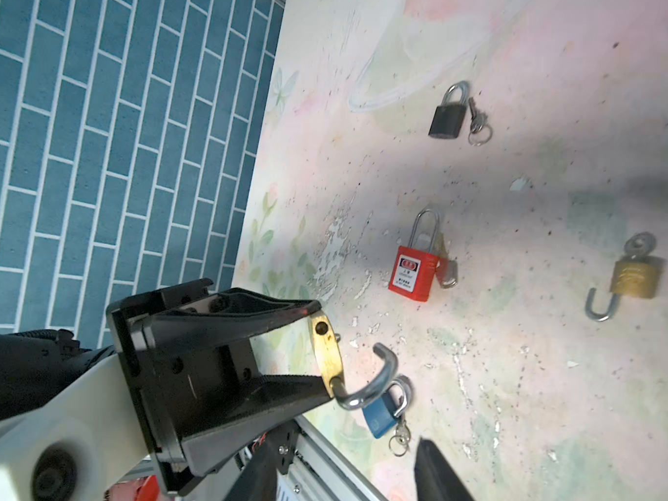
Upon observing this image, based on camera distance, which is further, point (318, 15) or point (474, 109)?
point (318, 15)

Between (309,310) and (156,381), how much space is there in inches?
3.28

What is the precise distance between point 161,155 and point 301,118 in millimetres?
303

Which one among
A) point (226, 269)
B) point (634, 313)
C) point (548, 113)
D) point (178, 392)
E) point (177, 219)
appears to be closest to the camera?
point (178, 392)

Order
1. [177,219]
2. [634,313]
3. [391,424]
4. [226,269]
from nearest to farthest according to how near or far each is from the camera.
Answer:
[634,313], [391,424], [177,219], [226,269]

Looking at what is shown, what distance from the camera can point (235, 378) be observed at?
0.20 meters

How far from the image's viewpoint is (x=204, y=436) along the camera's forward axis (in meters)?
0.15

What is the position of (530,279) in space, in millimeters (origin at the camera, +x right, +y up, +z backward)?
(156, -22, -257)

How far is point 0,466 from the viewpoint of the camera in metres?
0.09

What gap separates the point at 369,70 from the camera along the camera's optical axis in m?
0.47

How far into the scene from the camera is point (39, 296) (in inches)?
23.10

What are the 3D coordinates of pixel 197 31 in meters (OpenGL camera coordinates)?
(-0.275, 0.412, -0.697)

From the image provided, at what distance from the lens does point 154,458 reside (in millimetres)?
168

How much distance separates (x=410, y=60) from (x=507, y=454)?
0.40m

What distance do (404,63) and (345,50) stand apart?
14.7 centimetres

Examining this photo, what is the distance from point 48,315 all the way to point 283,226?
1.480 feet

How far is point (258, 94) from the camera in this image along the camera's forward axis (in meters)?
0.79

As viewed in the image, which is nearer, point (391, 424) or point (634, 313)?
point (634, 313)

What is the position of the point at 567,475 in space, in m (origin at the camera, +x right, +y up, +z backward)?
(0.161, -0.145, -0.215)

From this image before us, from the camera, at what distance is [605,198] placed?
9.02 inches

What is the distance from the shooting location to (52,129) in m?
0.58

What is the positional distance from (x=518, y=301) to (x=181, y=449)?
0.826ft

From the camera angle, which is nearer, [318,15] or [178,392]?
[178,392]
